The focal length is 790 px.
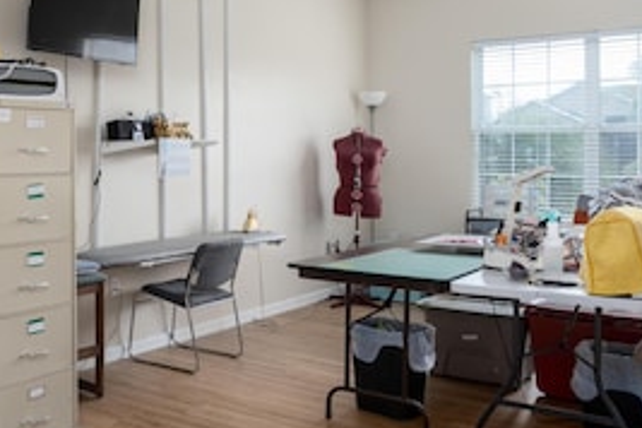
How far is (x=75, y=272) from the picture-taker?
3690 millimetres

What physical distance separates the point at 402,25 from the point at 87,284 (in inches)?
180

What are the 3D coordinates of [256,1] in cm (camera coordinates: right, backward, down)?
(-51, -600, -165)

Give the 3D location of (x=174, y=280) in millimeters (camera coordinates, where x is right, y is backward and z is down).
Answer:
(-940, -4948, 419)

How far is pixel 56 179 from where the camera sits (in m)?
3.47

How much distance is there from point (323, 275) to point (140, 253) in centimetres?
123

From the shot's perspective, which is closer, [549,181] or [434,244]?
[434,244]

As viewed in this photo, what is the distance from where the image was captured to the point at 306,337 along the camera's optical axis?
222 inches

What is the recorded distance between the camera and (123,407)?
4.00 metres

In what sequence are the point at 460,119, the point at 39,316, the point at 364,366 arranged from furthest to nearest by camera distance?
the point at 460,119 > the point at 364,366 > the point at 39,316

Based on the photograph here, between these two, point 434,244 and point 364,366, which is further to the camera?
point 434,244

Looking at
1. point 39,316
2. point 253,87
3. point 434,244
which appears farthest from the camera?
point 253,87

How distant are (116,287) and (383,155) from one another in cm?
300

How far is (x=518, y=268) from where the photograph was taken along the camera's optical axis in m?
3.64

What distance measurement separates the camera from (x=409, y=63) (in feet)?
24.4

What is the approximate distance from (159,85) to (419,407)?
2.61m

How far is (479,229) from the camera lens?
687 centimetres

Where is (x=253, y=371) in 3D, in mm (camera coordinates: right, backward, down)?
(-420, -4759, 930)

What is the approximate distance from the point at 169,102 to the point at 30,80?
183cm

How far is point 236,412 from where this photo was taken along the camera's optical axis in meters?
4.02

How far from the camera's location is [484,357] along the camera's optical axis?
4697 mm

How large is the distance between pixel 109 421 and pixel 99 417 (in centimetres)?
8

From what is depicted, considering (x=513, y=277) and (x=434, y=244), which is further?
(x=434, y=244)
